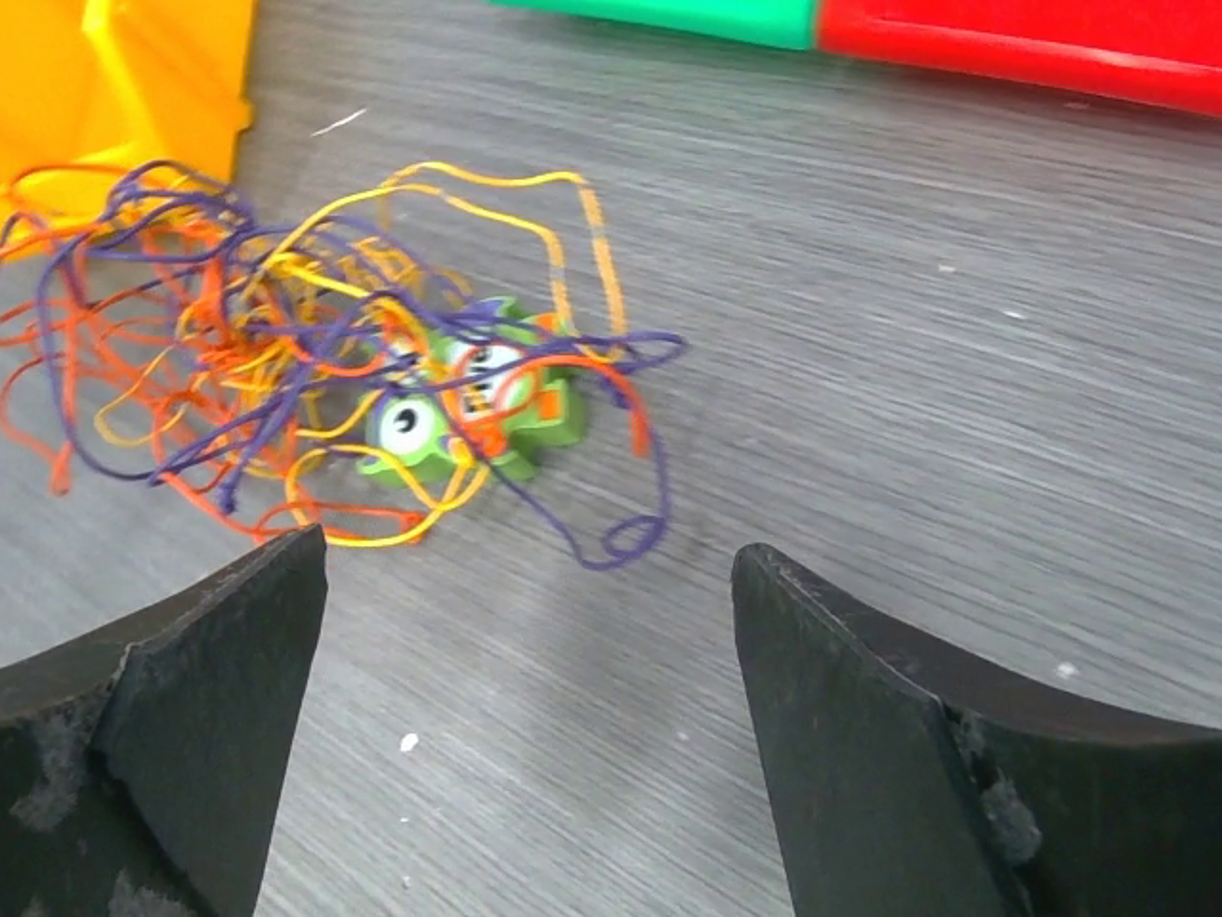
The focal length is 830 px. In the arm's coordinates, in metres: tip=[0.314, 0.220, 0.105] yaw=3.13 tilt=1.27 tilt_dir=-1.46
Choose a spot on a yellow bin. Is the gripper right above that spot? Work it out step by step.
Yellow bin: pixel (27, 85)
Spot straight below the gripper: (651, 630)
Error right in the picture ≈ -0.265 m
Error up in the picture ≈ 0.253 m
Picture right, in the arm's axes = (cos(yaw), sin(yaw)) = (cos(3.13), sin(3.13)) = (-1.000, 0.012)
Picture up, in the arm's axes = (-sin(yaw), cos(yaw)) = (-0.012, -1.000)
Move = error right · picture right + error up · picture up = -0.265 · (-1.000, 0.012) + 0.253 · (-0.012, -1.000) = (0.262, -0.256) m
New position = tip + move = (0.314, 0.220) + (0.262, -0.256) = (0.576, -0.036) m
Length of the move = √(0.262² + (-0.256)²) = 0.366 m
Lined up (within 0.02 m)? 0.366 ≥ 0.02, so no
